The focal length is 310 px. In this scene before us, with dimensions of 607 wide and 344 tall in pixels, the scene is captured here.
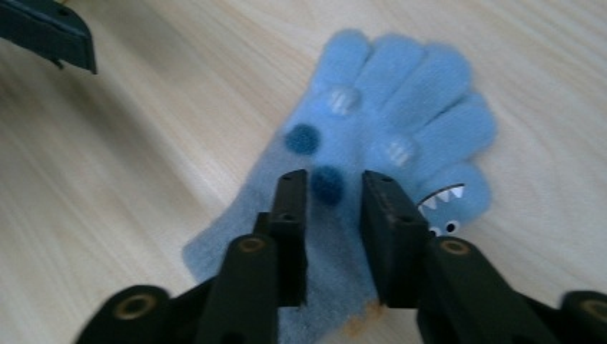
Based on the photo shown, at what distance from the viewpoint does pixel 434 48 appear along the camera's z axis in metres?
0.134

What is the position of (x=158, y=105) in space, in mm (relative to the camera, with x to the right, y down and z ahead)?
(-76, -35, 164)

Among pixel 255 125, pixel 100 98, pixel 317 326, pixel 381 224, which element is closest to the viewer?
pixel 381 224

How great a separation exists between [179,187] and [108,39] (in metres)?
0.100

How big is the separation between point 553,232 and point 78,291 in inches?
8.59

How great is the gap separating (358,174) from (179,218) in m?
0.090

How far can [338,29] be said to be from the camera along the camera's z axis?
0.148 m

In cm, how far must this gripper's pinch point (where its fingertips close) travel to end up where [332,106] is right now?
4.0

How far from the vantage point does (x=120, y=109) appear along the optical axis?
0.552 ft

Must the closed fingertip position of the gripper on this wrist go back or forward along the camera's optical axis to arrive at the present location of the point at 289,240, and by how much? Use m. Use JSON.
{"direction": "back", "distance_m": 0.040}

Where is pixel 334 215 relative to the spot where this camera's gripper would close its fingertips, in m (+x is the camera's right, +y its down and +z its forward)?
(0.002, 0.009, -0.005)

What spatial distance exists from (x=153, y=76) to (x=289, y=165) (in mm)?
103

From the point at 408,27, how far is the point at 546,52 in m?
0.056

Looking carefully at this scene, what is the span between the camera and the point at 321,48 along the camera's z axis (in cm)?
14.9

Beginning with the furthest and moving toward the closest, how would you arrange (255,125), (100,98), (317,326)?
(100,98), (255,125), (317,326)

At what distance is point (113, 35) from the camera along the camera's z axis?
177 millimetres

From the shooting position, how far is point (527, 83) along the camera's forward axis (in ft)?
0.419

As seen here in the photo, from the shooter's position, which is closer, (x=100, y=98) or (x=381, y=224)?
(x=381, y=224)

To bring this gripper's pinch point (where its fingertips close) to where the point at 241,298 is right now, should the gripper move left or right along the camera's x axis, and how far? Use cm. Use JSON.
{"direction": "left", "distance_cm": 1.9}

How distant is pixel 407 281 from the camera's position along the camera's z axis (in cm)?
7.3

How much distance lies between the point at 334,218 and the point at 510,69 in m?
0.099

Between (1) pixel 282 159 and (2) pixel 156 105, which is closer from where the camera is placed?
(1) pixel 282 159

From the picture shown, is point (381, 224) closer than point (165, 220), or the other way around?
point (381, 224)

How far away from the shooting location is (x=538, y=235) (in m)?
0.120

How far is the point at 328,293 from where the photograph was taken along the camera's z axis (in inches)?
4.48

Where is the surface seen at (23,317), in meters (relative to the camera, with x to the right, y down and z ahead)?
(-0.146, 0.076, 0.162)

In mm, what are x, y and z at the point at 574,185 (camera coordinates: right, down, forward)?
(105, 5, 119)
